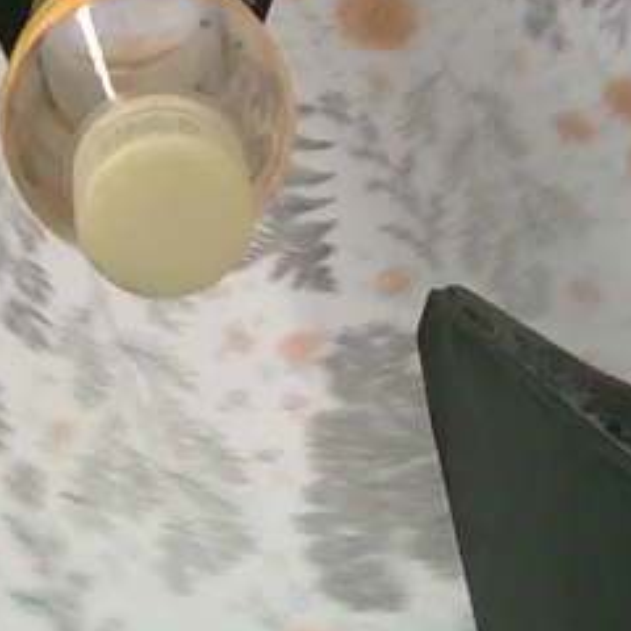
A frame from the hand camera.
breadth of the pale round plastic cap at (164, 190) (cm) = 3
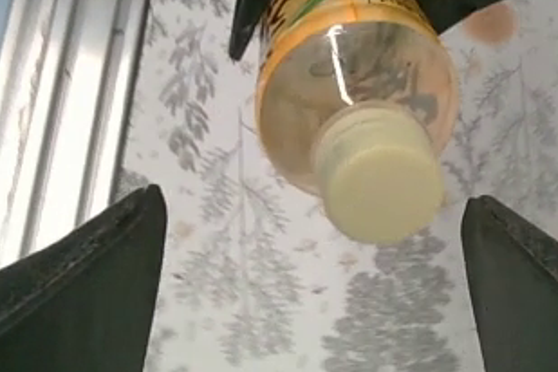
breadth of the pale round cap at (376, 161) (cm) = 3
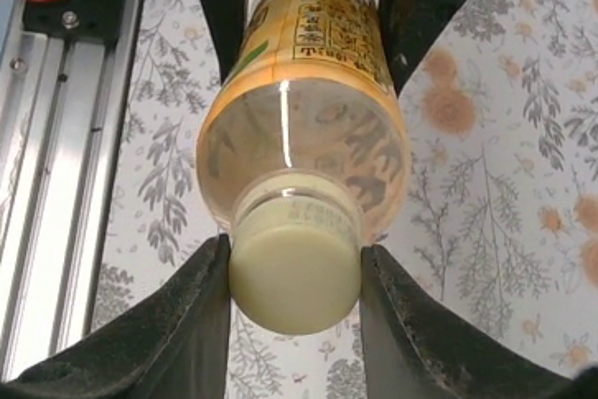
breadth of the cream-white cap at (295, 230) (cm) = 3
